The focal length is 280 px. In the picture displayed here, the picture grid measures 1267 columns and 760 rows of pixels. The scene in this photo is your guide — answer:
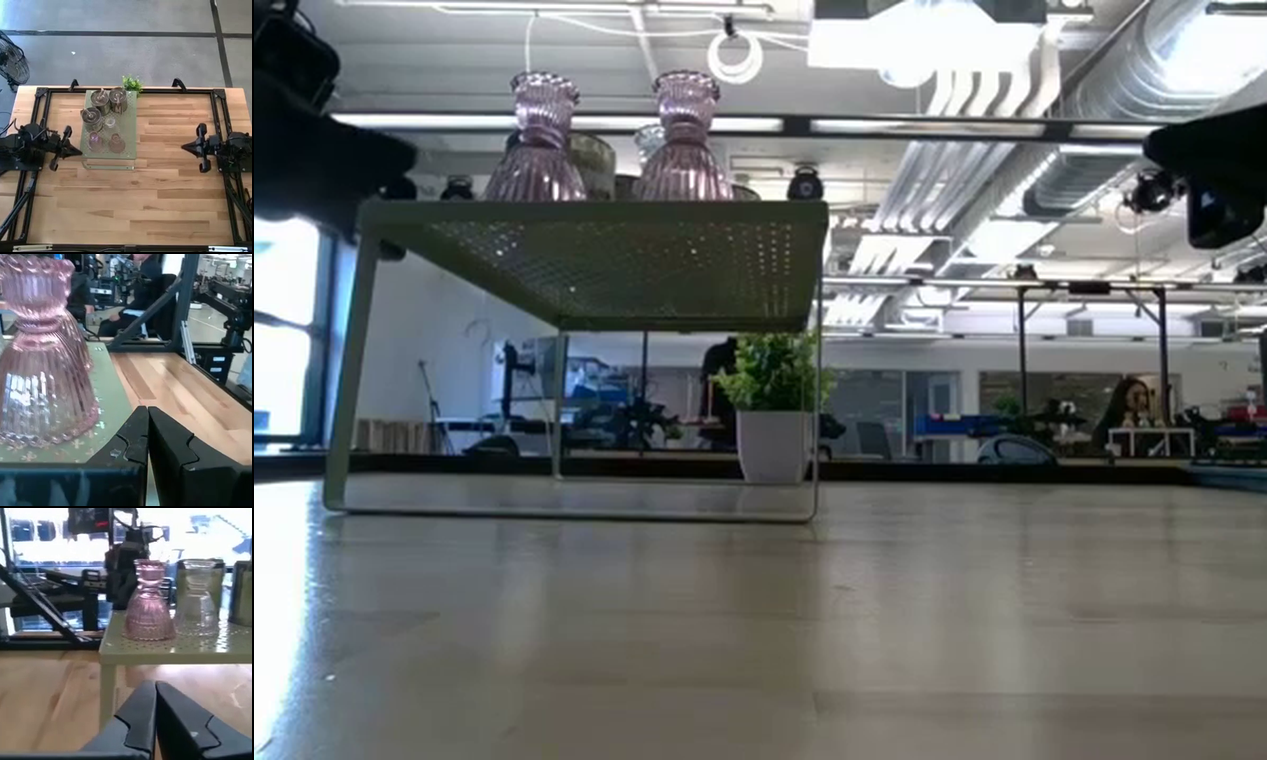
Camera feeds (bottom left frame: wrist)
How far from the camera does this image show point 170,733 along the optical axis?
0.08m

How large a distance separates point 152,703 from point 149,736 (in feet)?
0.07

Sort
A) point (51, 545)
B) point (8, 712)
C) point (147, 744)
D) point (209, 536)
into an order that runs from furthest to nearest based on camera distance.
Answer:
point (209, 536) > point (51, 545) > point (8, 712) > point (147, 744)

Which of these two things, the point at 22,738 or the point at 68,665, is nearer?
the point at 22,738

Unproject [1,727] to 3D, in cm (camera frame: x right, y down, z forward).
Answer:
(-18.9, 14.2, 42.4)

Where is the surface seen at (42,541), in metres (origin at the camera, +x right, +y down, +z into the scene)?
(-0.963, -1.074, 3.306)

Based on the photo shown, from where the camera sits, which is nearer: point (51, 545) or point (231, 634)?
point (231, 634)

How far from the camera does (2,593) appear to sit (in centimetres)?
76.2

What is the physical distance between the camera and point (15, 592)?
71.9 centimetres

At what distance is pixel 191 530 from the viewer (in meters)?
3.67

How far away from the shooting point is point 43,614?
2.406ft

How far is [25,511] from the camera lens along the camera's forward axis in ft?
10.48

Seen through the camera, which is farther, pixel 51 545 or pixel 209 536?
pixel 209 536

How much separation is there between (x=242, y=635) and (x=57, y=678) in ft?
1.25

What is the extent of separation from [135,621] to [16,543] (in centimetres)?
337.0

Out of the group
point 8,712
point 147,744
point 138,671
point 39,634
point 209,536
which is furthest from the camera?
point 209,536

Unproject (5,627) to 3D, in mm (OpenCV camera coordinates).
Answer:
(-337, -19, 795)

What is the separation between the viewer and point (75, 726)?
0.43m

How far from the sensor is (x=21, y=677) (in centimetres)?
59.4

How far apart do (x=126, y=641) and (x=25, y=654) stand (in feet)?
1.55

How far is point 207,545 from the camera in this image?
3.70 meters

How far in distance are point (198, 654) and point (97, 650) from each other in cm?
48.6

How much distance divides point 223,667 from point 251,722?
0.23m
